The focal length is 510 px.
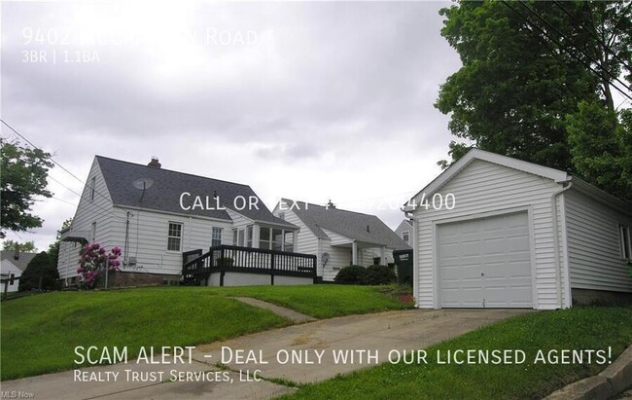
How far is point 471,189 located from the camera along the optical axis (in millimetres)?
13336

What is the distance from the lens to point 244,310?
1098cm

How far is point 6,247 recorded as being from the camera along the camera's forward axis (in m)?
79.3

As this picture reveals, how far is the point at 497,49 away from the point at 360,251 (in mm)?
17409

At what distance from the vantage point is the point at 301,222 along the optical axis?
106ft

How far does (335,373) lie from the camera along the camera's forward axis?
21.7 feet

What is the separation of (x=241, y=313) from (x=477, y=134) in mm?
12566

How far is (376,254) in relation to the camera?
33.5 metres

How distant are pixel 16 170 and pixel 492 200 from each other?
18712mm

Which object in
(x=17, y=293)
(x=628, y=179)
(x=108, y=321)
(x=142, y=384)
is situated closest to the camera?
(x=142, y=384)

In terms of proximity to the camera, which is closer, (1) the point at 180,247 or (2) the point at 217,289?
(2) the point at 217,289

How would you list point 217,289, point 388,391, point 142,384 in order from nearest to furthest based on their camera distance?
point 388,391 < point 142,384 < point 217,289

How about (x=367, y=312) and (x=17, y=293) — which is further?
(x=17, y=293)

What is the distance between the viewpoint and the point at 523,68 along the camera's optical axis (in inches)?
698

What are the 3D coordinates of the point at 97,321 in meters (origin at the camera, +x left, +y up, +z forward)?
(4.45, -2.48, 10.43)

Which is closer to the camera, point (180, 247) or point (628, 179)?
point (628, 179)

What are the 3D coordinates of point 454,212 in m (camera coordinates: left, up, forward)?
(-3.67, -0.33, 13.55)

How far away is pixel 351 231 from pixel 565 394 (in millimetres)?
27530

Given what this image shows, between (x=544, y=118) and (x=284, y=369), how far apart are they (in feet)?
45.7

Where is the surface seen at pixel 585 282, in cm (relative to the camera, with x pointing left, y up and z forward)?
(-622, -191, 1180)

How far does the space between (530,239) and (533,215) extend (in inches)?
22.6

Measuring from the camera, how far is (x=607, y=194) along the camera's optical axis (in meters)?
13.1

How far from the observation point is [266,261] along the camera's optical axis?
21344mm
